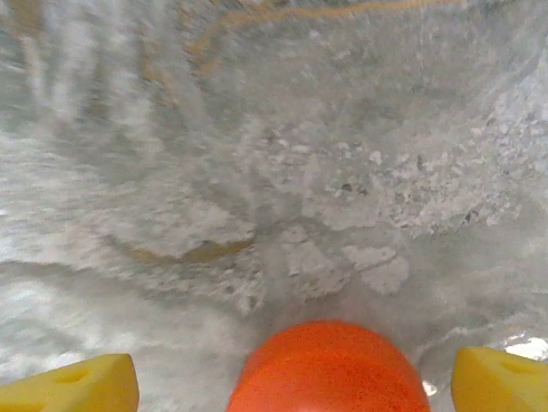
Where along the depth axis is the orange cap located at (330, 402), counting from the camera? Answer in centimeters. Round it. Leave out the unit. -> 10
Compute the depth of the surface at (424, 223) in camera coordinates. Answer in centimeters. Round it. Leave out the unit. -> 11
Could you estimate how far the surface at (358, 209) is from the camera? Answer in centimeters. Round it. Leave out the unit. -> 11
What's the camera depth reading for the surface at (430, 285)? Answer in centimeters. Round it. Leave out the unit. -> 11
What's the range from the camera to the surface at (223, 115)? Answer in centimeters. Round it. Leave out the unit. -> 11
How far is the surface at (353, 209) from where the picture was taken? Answer in centimeters. Round it. Leave out the unit. -> 11
